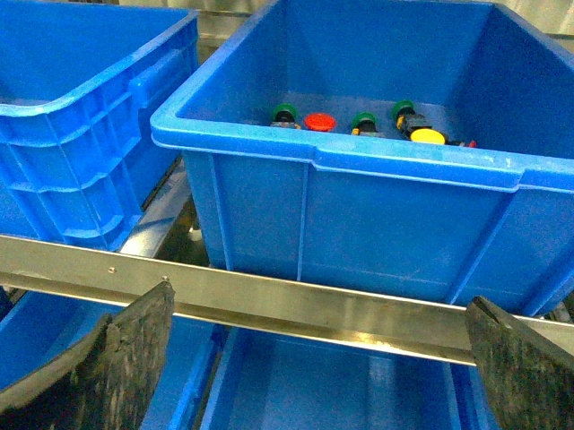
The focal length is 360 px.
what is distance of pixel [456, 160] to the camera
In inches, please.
Approximately 8 inches.

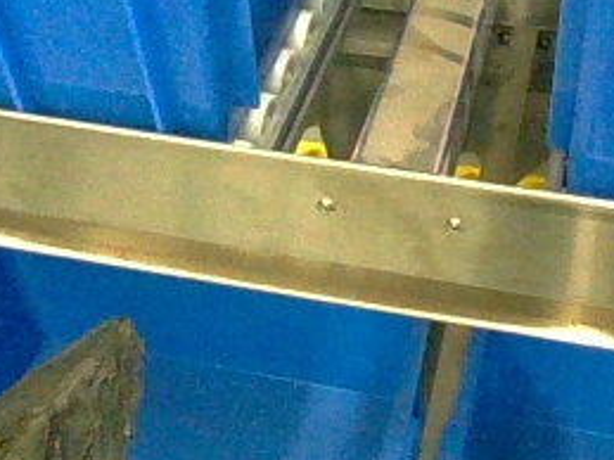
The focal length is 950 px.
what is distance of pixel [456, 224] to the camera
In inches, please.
Approximately 15 inches.

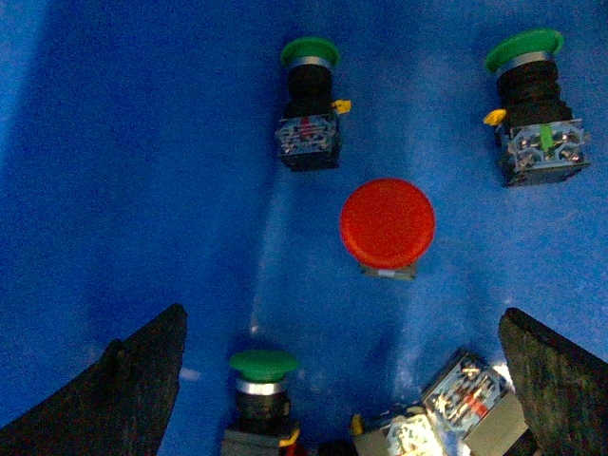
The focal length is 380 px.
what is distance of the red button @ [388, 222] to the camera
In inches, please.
Approximately 6 inches.

